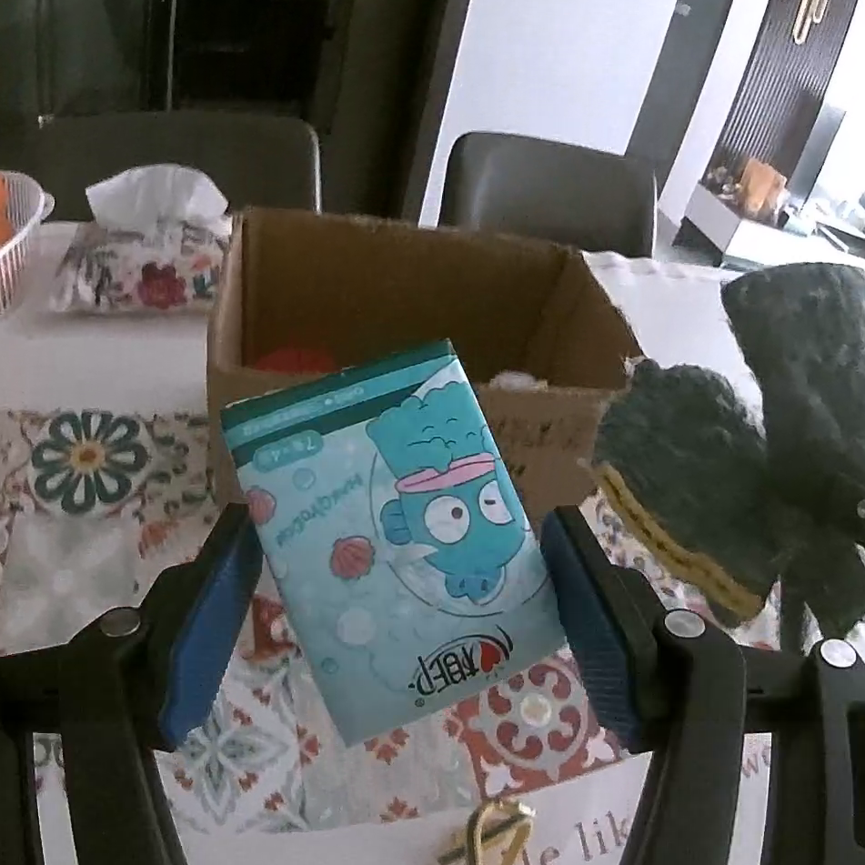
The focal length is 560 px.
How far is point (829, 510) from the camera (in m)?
0.11
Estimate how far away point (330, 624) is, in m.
0.09
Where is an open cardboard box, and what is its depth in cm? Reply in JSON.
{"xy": [407, 318], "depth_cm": 40.6}
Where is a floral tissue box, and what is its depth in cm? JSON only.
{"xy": [144, 264], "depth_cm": 44.6}
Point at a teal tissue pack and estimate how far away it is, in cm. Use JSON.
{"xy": [398, 537], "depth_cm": 10.0}
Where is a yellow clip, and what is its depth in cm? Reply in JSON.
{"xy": [489, 841], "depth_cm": 20.5}
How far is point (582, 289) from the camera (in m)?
0.37
